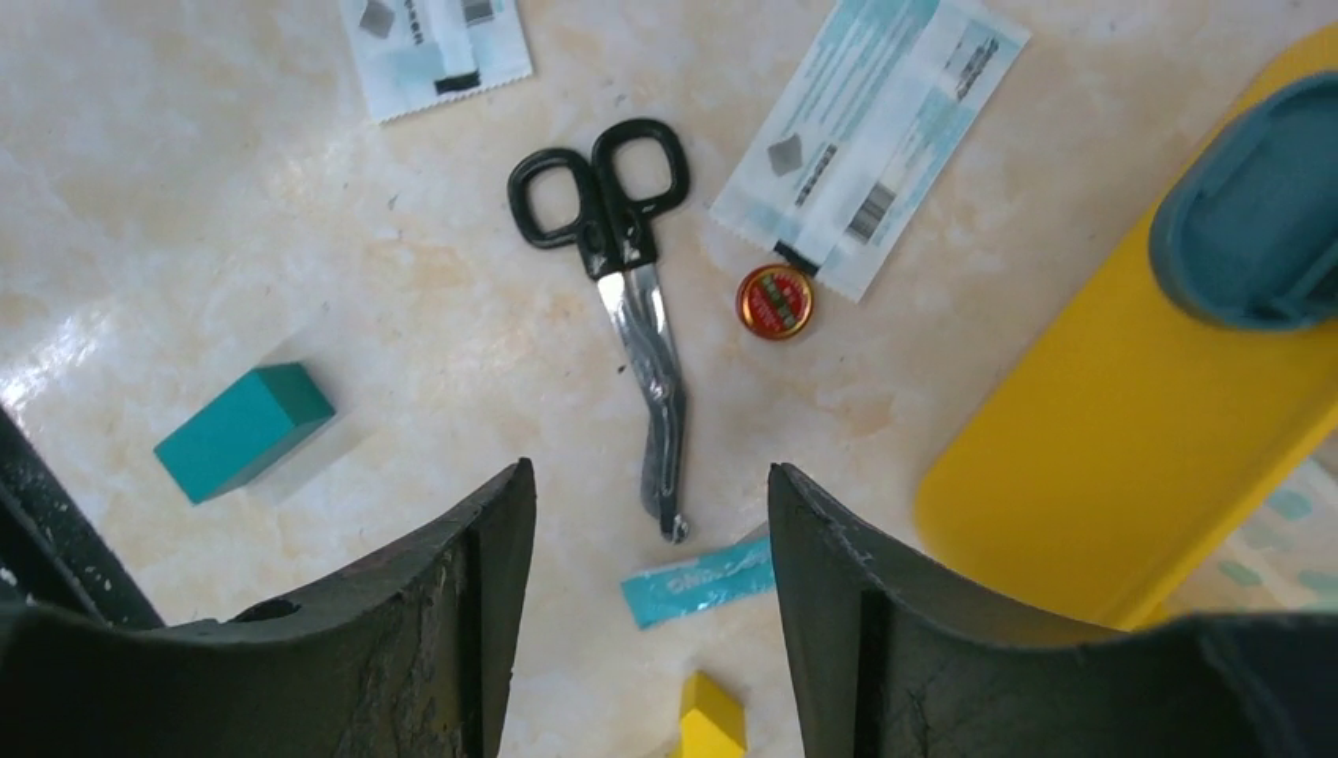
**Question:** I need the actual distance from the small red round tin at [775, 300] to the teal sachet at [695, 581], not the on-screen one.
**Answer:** 104mm

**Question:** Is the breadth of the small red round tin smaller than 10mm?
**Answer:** no

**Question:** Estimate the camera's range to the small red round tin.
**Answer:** 230mm

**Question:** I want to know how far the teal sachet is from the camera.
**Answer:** 246mm

